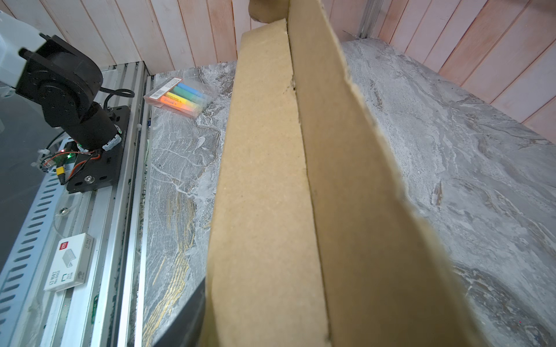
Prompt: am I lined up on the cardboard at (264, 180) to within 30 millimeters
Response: no

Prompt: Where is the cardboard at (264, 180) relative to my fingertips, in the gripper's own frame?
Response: right by 1 millimeter; up by 40 millimeters; forward by 21 millimeters

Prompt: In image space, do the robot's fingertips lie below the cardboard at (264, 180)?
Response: yes

